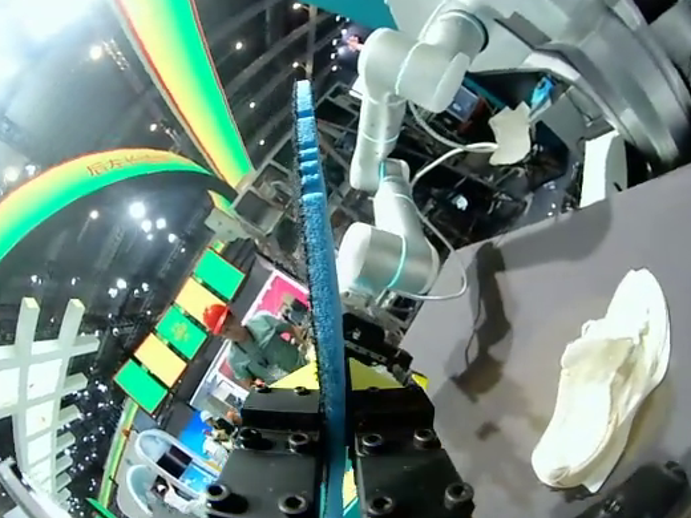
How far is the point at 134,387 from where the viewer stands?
5046 millimetres

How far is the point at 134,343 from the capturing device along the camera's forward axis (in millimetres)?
5544

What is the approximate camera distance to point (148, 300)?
5.750m

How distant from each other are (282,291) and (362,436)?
649.9cm

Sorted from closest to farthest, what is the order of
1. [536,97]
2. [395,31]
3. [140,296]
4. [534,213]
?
[395,31]
[536,97]
[534,213]
[140,296]

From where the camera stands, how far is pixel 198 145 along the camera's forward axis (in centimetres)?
458.5

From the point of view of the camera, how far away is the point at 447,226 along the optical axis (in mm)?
2699

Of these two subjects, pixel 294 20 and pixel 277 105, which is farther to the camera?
pixel 277 105

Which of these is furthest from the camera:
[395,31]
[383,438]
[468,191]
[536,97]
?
[468,191]

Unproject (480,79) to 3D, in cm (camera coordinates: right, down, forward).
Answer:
(59.9, -80.6, 96.2)

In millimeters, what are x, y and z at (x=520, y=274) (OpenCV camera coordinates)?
(409, 36, 568)

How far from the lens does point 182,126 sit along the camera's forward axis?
4.279m

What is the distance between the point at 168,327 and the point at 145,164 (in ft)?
13.515

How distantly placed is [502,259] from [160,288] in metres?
7.426

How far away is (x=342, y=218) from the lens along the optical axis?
102.71 inches

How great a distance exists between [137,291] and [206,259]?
201.5 cm

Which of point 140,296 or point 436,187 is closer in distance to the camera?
point 436,187

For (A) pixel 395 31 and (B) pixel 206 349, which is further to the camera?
(B) pixel 206 349

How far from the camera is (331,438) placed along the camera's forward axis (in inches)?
2.96

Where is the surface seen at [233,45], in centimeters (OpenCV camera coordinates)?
(-214.8, -402.4, 386.6)

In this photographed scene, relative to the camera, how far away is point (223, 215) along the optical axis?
633.4 cm

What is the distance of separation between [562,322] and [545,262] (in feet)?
0.567

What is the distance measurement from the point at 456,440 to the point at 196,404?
22.786 ft
